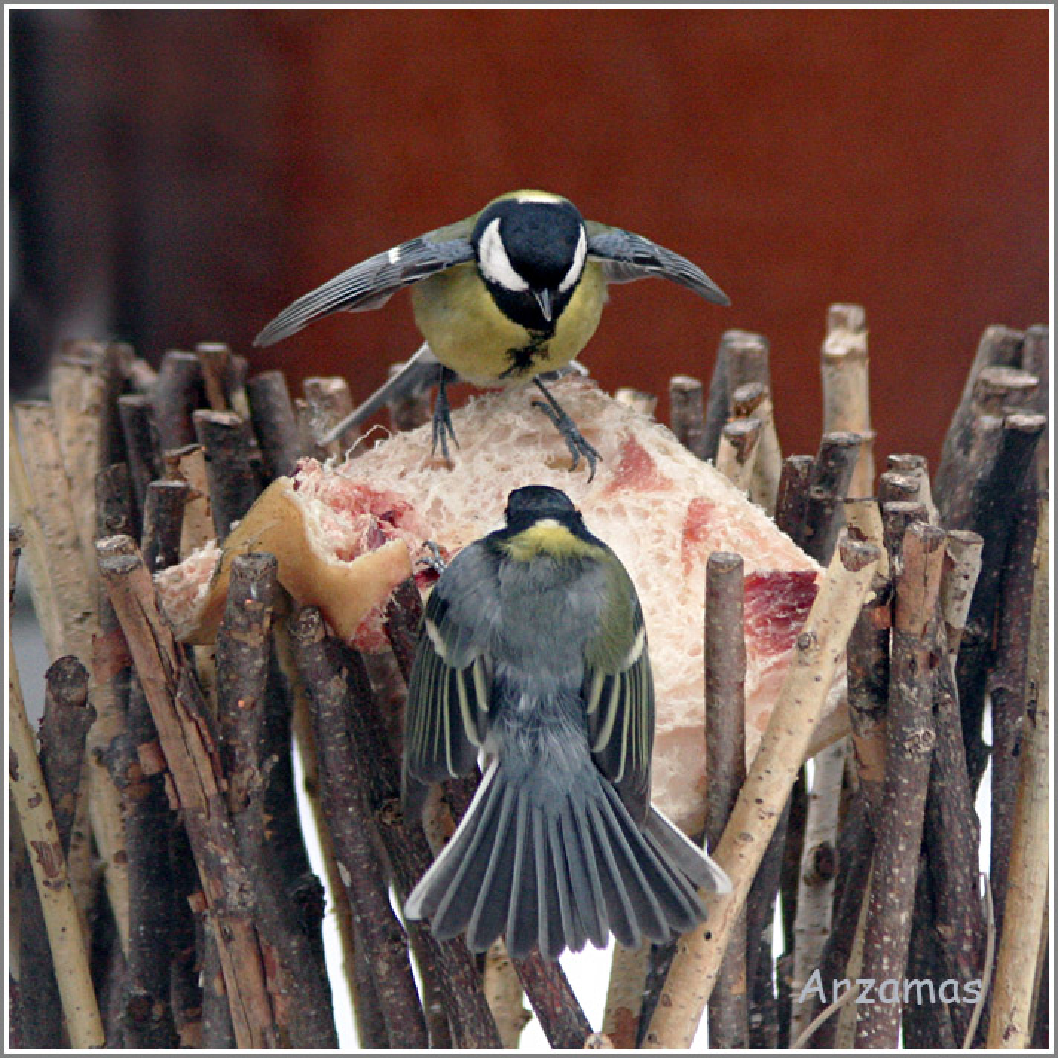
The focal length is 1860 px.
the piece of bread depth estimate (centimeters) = 54.8
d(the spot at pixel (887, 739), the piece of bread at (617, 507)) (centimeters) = 10.4
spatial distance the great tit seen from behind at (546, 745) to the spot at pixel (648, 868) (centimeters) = 4.1
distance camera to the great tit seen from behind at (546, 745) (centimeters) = 48.1
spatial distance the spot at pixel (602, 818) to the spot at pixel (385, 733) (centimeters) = 9.1
